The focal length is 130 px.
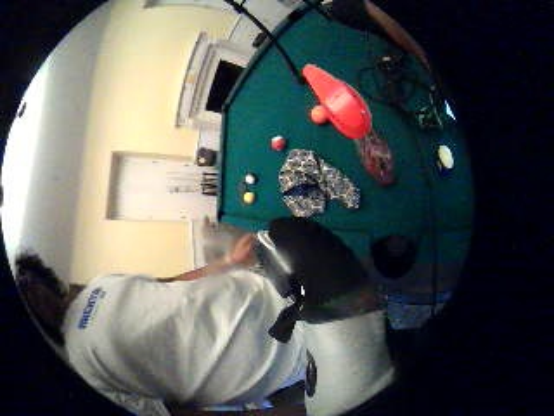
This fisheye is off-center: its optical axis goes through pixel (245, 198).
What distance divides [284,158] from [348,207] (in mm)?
321

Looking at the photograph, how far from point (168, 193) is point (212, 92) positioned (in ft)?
7.33

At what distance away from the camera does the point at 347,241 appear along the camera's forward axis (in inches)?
9.96

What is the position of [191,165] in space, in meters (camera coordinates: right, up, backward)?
(-1.250, 0.774, -2.909)

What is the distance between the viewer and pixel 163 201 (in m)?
2.61

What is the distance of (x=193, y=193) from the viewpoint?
290.3cm

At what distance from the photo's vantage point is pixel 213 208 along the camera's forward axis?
3041mm

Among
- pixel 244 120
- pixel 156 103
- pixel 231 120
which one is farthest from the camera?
pixel 156 103

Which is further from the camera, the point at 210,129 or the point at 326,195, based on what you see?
the point at 210,129

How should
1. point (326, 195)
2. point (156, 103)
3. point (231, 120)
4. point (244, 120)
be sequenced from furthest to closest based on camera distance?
1. point (156, 103)
2. point (231, 120)
3. point (244, 120)
4. point (326, 195)

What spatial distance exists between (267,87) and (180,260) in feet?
9.19

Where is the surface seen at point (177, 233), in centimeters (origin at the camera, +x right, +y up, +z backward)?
(-140.1, -70.1, -252.7)

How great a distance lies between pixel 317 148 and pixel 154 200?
10.049 feet

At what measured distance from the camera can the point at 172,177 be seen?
2720 mm

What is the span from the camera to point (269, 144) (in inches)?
24.06

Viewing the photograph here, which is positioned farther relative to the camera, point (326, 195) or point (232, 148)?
point (232, 148)

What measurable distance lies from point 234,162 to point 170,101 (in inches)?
96.55

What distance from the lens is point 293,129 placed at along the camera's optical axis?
46.9 centimetres

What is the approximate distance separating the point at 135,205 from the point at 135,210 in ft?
0.36

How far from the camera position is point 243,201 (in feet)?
2.71

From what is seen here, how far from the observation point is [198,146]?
105.94 inches

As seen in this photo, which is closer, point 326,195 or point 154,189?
point 326,195

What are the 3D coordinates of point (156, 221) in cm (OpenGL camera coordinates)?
(-187.8, -46.4, -248.7)
